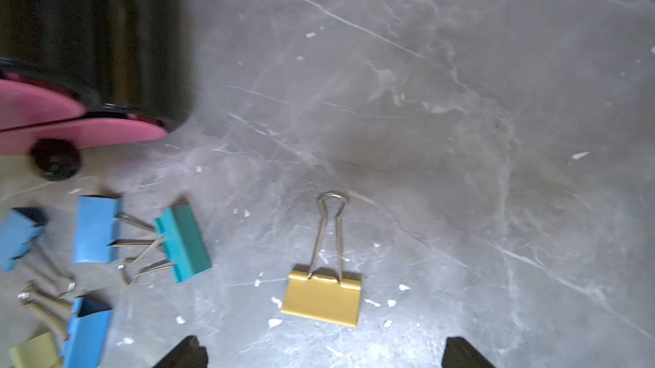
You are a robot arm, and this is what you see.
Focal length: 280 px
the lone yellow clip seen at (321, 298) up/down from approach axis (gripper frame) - 0.054 m down
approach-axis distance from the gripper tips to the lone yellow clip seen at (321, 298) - 0.075 m
